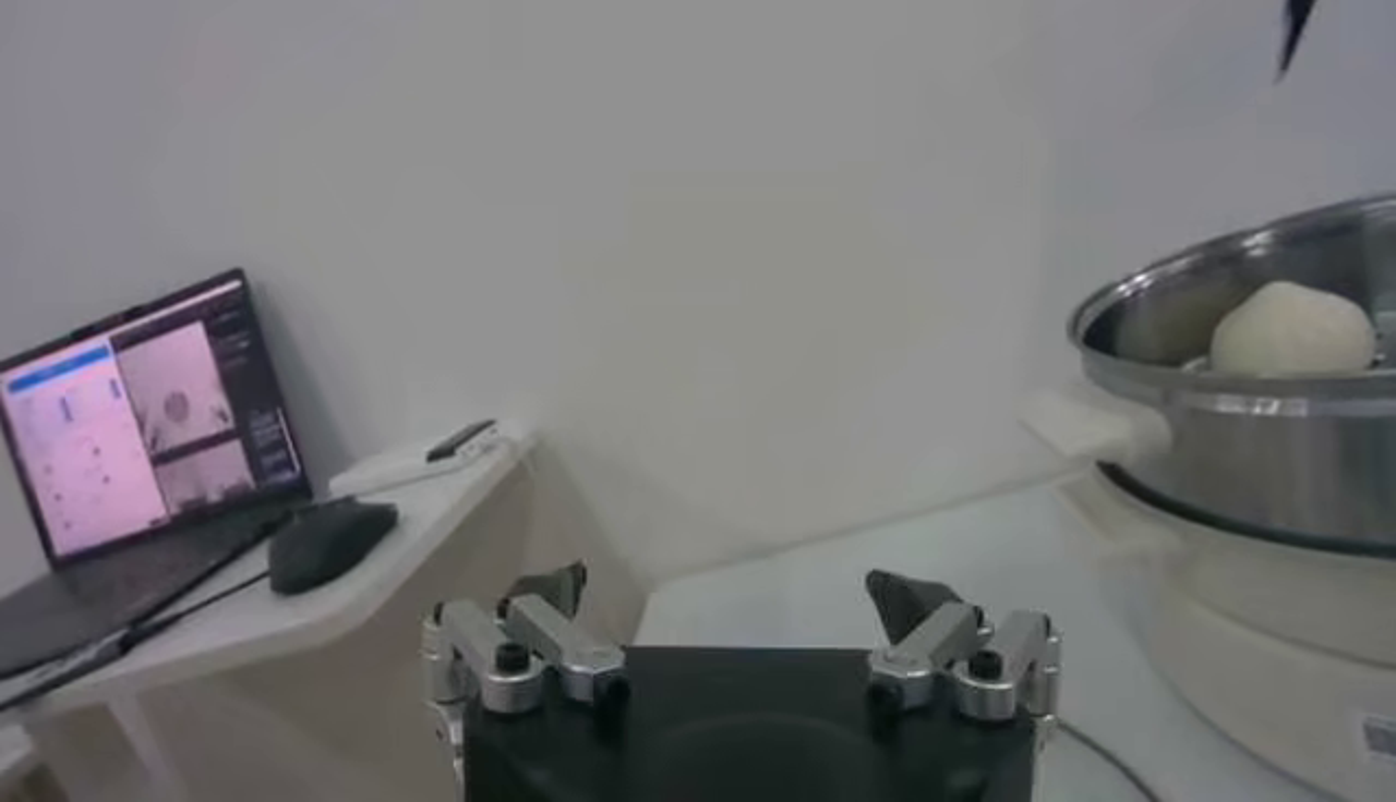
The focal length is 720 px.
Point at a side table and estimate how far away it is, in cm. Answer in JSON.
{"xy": [208, 620], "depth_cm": 48.6}
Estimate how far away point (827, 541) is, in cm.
72.1
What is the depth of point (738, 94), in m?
0.637
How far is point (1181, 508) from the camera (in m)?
0.336
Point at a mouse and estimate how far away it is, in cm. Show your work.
Location: (334, 543)
Endpoints: (272, 569), (395, 508)
Size in the image = √((395 - 272)² + (569 - 508)²) = 137 px
Physical size ≈ 9.2 cm
Depth = focal length × physical size / size in the image = 720 × 9.2 / 137 = 48.4 cm
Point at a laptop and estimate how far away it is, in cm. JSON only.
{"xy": [151, 428], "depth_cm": 76.3}
